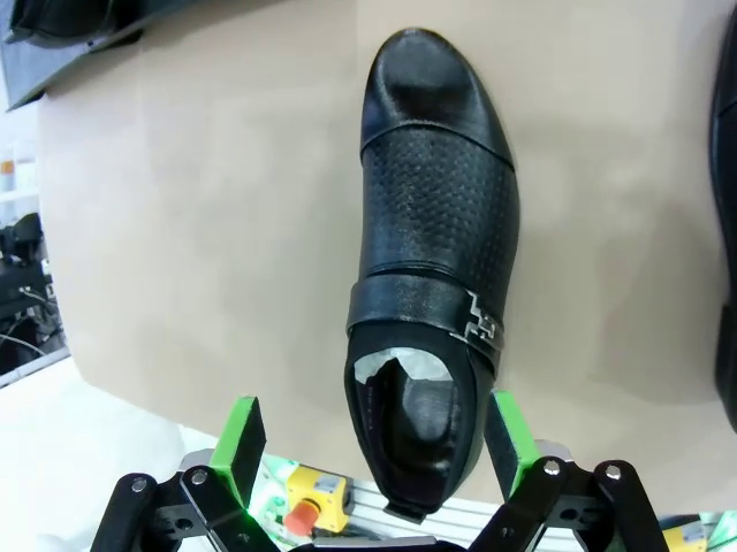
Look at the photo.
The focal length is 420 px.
Comparing how far the spot at (131, 350) and the spot at (547, 227) are from the camera, the nearer is the spot at (547, 227).
In this image, the depth of the spot at (432, 222) is roughly 0.193 m.
Of the two, the spot at (363, 431) and the spot at (229, 393), the farther is the spot at (229, 393).
